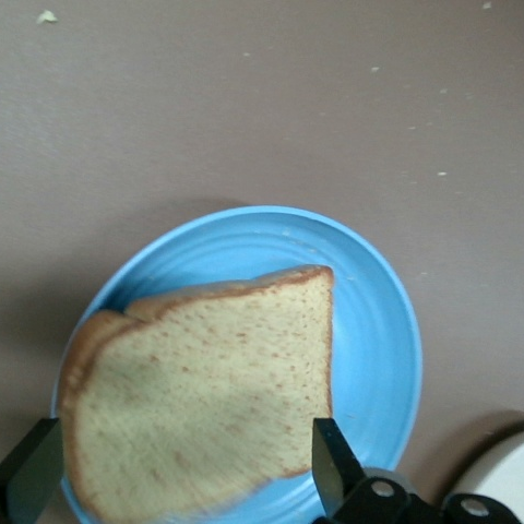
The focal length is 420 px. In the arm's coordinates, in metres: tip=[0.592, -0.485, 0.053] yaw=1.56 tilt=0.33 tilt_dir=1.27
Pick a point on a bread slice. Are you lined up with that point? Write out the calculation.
Bread slice: at (193, 393)
Going straight down, the gripper lands at: (175, 400)
Gap right in the image ≈ 0.008 m
Gap up in the image ≈ 0.002 m
Image right, in the arm's axes = (cos(yaw), sin(yaw)) = (cos(1.56), sin(1.56)) = (0.011, 1.000)
Image up, in the arm's axes = (-sin(yaw), cos(yaw)) = (-1.000, 0.011)
Move = gap right × image right + gap up × image up = 0.008 × (0.011, 1.000) + 0.002 × (-1.000, 0.011) = (-0.002, 0.008) m
New position = tip + move = (0.592, -0.485) + (-0.002, 0.008) = (0.590, -0.477) m
Length of the move = √((-0.002)² + 0.008²) = 0.008 m
Lined up (within 0.02 m)? 0.008 < 0.02, so yes
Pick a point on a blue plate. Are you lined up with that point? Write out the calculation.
Blue plate: at (245, 242)
Going straight down, the gripper lands at: (175, 400)
Gap right in the image ≈ 0.043 m
Gap up in the image ≈ 0.064 m
Image right, in the arm's axes = (cos(yaw), sin(yaw)) = (cos(1.56), sin(1.56)) = (0.011, 1.000)
Image up, in the arm's axes = (-sin(yaw), cos(yaw)) = (-1.000, 0.011)
Move = gap right × image right + gap up × image up = 0.043 × (0.011, 1.000) + 0.064 × (-1.000, 0.011) = (-0.064, 0.044) m
New position = tip + move = (0.592, -0.485) + (-0.064, 0.044) = (0.528, -0.441) m
Length of the move = √((-0.064)² + 0.044²) = 0.078 m
Lined up (within 0.02 m)? 0.078 ≥ 0.02, so no
